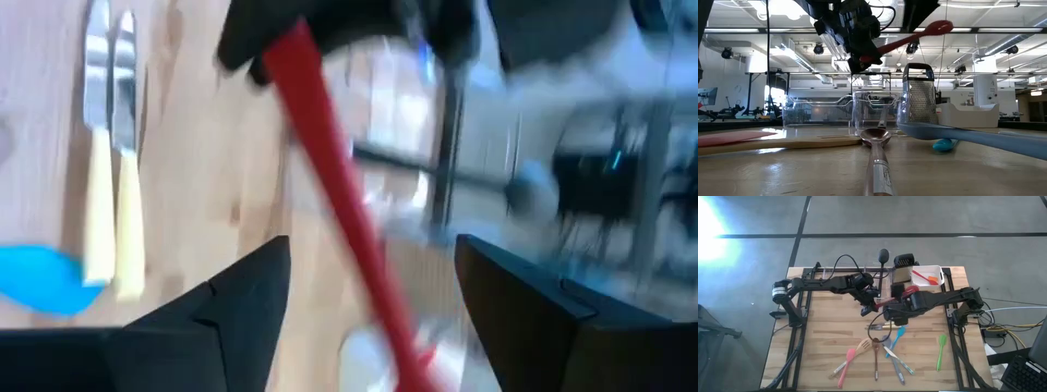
Operator: Can you tell how far the red handle at 340,196 is from the camera?
Robot: 5.4 inches.
Operator: Can you tell how far point 30,212 is from the camera?
Robot: 9.5 inches.
Operator: Can you tell how far point 472,132 is from the camera?
Robot: 19.2 inches.
Operator: Can you tell how far point 397,80 is from the camera?
Robot: 17.1 inches.
